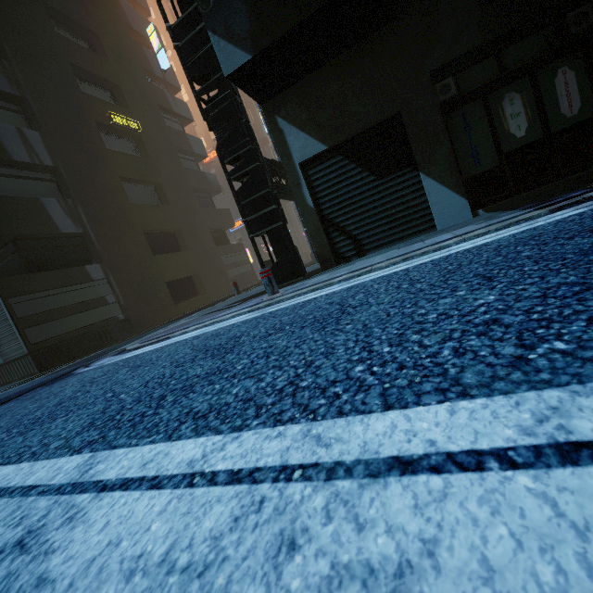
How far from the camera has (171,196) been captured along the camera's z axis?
19094 millimetres

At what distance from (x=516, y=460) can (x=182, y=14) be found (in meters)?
9.63

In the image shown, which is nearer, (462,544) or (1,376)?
(462,544)

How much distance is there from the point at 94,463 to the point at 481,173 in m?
7.33

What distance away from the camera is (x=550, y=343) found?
3.10ft

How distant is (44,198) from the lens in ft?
39.8

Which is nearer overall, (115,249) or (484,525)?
(484,525)

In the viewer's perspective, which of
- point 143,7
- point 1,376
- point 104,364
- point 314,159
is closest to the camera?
point 104,364

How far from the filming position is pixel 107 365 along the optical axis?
5148 millimetres

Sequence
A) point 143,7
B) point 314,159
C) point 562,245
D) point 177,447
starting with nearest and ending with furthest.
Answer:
1. point 177,447
2. point 562,245
3. point 314,159
4. point 143,7

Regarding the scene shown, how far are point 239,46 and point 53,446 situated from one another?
624cm

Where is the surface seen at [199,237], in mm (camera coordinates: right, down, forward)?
(-6664, -4049, 20406)

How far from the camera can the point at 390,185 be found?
6.34 metres

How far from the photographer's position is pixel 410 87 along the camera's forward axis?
5730 mm

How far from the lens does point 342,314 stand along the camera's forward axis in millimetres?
2361

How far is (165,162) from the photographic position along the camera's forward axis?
19516 millimetres

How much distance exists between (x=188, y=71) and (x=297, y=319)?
24.1 ft

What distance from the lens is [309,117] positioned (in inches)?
254

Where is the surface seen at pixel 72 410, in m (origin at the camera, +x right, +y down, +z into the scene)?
(-2.01, 1.02, 2.67)

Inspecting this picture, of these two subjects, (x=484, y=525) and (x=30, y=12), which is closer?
(x=484, y=525)

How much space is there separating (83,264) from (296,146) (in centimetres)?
1176

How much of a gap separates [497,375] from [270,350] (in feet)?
4.82

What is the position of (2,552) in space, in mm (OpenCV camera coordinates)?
(-944, 822, 952)
